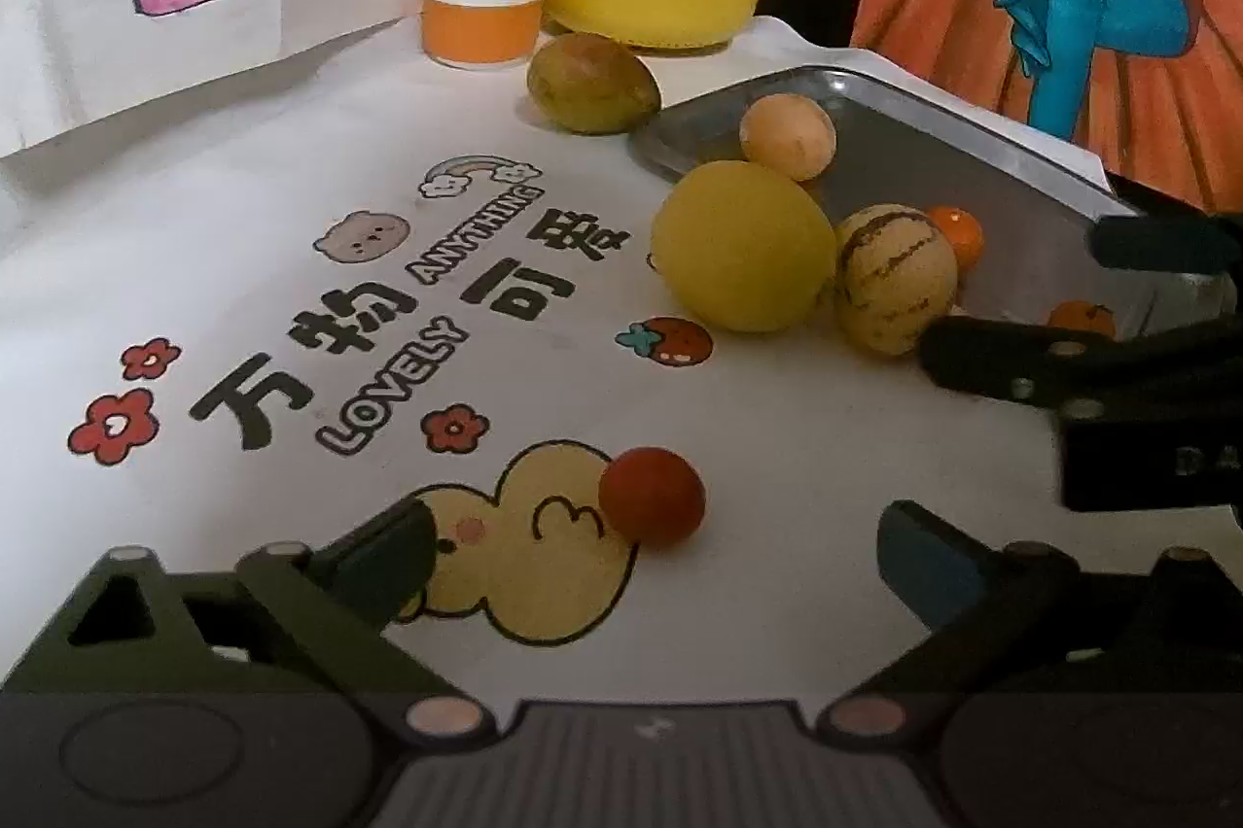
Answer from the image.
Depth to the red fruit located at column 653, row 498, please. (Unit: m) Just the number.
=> 0.167
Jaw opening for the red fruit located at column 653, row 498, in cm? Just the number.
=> 2.6
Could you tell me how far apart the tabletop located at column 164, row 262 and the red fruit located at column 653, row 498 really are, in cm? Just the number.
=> 21.1
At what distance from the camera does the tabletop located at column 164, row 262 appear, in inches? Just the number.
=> 9.1
